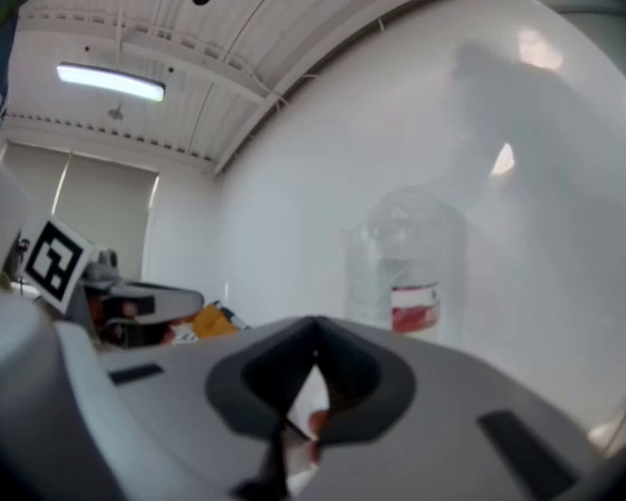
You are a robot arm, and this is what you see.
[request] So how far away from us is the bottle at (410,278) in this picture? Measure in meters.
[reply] Around 0.318 m
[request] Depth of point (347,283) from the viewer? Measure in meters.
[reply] Around 0.440 m
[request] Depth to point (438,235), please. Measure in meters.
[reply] Around 0.355 m
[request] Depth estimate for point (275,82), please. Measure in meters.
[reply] Around 1.103 m
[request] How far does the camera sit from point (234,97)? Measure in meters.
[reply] Around 1.286 m
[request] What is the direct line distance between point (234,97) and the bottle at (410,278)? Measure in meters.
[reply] Around 2.155 m
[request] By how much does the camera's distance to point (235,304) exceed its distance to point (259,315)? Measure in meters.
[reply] Around 0.399 m
